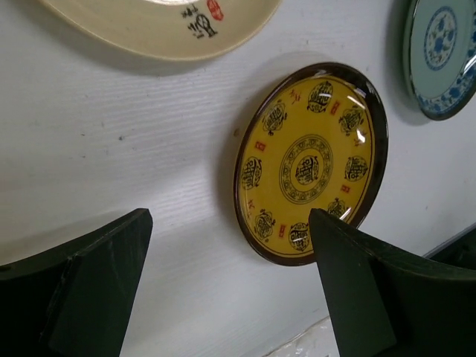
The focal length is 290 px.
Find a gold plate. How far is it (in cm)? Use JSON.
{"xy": [314, 148], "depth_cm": 22.1}
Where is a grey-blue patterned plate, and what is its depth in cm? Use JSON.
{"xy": [440, 36], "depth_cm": 26.6}
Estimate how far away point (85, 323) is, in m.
0.088
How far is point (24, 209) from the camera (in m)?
0.139
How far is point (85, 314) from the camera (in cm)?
8.8
